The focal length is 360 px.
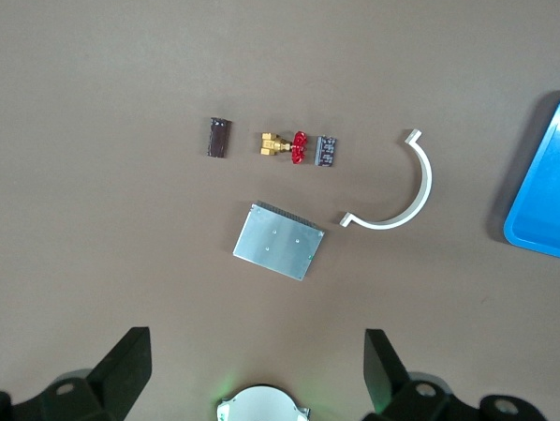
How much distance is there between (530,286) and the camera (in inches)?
26.49

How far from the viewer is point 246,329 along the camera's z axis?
2.317 ft

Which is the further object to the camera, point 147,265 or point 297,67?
point 147,265

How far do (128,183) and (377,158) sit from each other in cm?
43.3

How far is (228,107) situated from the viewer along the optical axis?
1.960 ft

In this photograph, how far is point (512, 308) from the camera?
68.5cm

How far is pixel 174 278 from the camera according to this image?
680 millimetres

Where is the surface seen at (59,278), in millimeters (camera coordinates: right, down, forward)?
(-418, 130, 683)

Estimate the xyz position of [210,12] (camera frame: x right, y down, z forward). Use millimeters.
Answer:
(-108, -307, 560)

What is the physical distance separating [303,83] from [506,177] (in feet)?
1.25

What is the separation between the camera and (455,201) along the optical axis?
0.63 meters

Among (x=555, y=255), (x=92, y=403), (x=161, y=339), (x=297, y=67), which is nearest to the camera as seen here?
(x=92, y=403)

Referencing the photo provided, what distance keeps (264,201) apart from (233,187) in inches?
2.32

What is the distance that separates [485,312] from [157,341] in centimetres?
64.0

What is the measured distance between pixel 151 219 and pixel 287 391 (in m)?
0.44

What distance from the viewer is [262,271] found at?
0.67 meters

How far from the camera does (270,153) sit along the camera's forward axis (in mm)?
594

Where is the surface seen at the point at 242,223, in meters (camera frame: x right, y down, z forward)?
(-0.068, 0.023, 0.650)

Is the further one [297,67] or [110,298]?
[110,298]

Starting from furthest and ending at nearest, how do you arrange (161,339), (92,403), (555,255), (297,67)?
1. (161,339)
2. (555,255)
3. (297,67)
4. (92,403)

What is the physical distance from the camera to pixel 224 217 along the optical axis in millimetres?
647

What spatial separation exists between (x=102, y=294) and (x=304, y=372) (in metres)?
0.43

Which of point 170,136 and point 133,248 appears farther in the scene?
point 133,248
